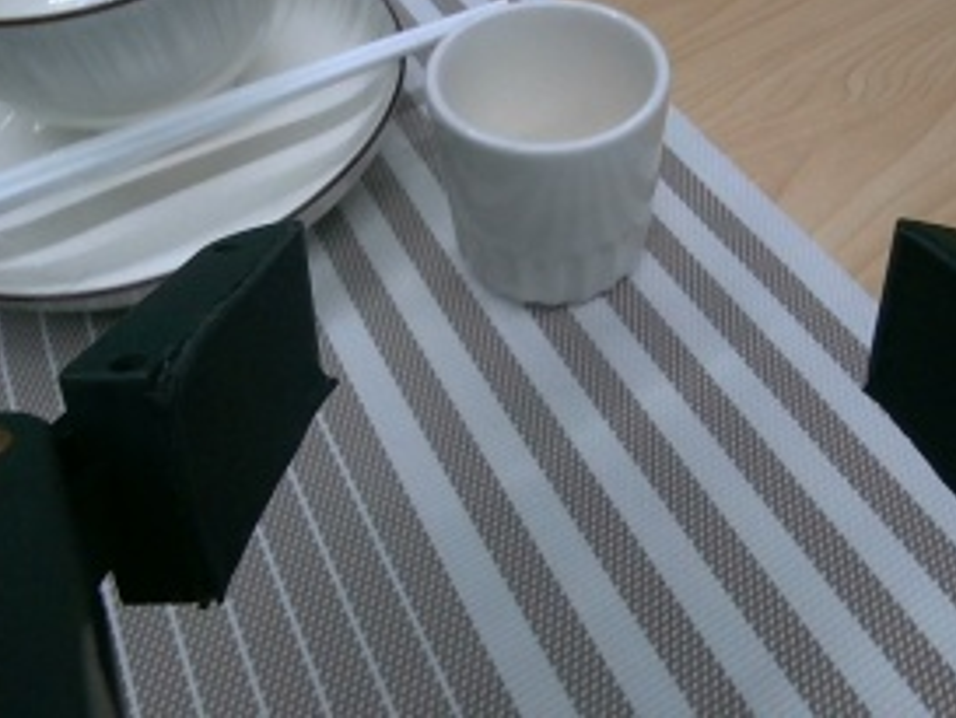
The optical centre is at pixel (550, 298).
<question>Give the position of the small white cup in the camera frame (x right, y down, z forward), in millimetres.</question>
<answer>(-1, -66, 228)</answer>
